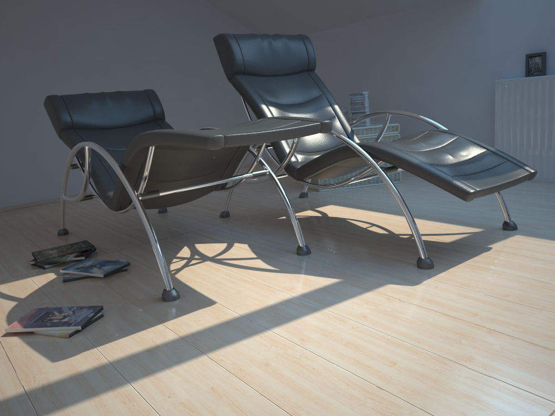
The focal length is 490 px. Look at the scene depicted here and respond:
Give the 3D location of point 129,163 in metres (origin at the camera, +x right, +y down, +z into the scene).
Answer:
(-0.69, -0.21, 2.26)

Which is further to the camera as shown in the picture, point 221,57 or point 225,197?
point 225,197

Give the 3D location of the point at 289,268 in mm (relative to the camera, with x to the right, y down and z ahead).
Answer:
(57, 292, 2336)

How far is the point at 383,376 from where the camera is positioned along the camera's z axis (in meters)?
1.38

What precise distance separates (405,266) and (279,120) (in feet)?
2.90

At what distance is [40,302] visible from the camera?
2185mm

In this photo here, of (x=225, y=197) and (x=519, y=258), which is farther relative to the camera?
(x=225, y=197)

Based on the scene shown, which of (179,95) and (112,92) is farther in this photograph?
(179,95)

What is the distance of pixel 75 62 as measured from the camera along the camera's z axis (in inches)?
189

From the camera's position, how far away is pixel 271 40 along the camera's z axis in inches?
131

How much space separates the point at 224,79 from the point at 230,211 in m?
2.66

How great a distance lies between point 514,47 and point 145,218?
10.7 ft

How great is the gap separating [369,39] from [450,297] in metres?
3.71

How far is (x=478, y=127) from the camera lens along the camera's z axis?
4210 millimetres

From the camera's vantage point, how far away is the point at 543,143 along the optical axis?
3.69 m

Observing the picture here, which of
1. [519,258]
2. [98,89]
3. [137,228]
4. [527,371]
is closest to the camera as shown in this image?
[527,371]

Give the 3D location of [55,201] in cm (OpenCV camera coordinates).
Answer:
(-220, -7, 484)

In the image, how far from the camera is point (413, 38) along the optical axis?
179 inches

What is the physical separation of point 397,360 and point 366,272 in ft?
2.49

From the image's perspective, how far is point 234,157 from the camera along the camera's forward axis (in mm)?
2709

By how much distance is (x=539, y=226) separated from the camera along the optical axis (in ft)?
8.71

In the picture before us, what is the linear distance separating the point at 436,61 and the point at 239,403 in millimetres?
3909

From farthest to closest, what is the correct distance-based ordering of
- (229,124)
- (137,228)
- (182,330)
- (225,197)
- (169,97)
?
(229,124)
(169,97)
(225,197)
(137,228)
(182,330)
